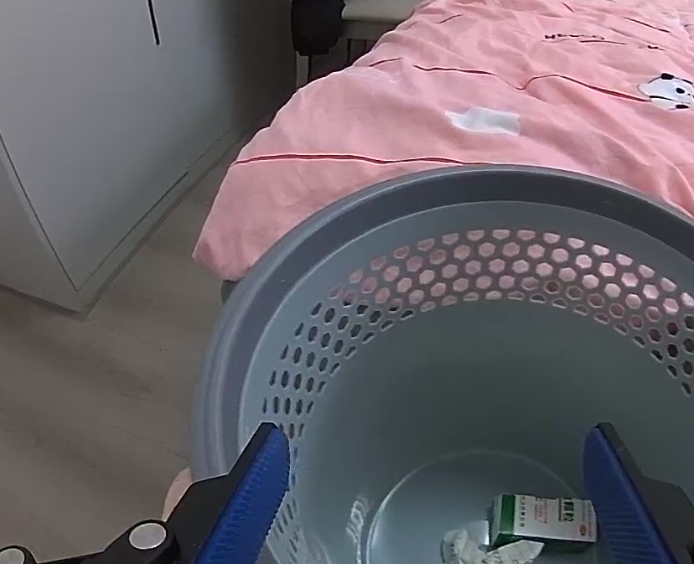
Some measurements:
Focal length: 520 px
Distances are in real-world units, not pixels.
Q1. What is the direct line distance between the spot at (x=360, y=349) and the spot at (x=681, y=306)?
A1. 0.182 metres

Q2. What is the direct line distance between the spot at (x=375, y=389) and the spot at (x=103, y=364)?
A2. 0.939 metres

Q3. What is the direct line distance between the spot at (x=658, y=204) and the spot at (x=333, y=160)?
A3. 0.342 metres

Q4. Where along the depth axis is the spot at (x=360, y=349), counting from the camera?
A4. 0.294 metres

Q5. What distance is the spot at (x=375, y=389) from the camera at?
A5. 0.316 metres

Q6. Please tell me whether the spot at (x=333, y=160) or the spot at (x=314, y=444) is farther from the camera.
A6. the spot at (x=333, y=160)

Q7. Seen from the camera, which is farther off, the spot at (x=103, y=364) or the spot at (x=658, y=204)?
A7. the spot at (x=103, y=364)

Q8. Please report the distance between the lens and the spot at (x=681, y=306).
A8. 0.235 metres

